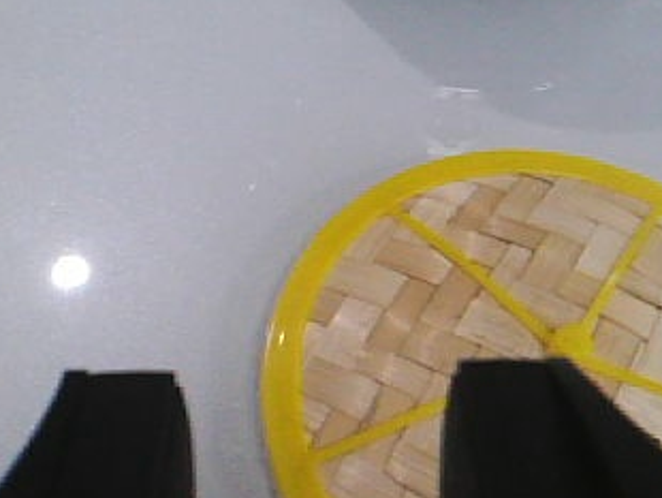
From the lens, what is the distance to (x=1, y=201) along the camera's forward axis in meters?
0.454

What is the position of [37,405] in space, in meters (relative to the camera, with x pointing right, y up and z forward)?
(-0.112, -0.059, 0.407)

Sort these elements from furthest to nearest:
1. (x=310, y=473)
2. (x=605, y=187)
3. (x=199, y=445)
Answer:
(x=605, y=187), (x=199, y=445), (x=310, y=473)

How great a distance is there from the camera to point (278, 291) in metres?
0.441

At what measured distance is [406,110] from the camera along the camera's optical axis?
0.498 meters

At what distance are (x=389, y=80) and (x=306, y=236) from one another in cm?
9.9

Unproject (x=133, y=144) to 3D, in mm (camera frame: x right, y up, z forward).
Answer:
(-90, 48, 476)

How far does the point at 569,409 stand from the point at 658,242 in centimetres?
35.0

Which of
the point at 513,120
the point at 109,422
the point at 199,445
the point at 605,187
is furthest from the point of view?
the point at 513,120

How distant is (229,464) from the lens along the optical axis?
1.315 feet

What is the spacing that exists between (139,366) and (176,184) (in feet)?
0.288

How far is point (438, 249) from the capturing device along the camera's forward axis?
42.4cm

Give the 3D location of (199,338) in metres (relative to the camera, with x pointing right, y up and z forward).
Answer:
(-0.053, -0.036, 0.427)

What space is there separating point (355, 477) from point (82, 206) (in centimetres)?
17.3

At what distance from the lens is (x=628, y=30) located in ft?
1.752

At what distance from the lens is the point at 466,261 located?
41.9 centimetres

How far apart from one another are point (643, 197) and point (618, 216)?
0.020 metres

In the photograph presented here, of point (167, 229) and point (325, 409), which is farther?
point (167, 229)

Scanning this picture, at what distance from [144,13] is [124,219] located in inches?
4.87

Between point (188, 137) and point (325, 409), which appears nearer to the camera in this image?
point (325, 409)

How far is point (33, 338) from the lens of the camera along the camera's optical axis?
421mm

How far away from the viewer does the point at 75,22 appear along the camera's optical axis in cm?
51.4

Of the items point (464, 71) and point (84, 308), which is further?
point (464, 71)
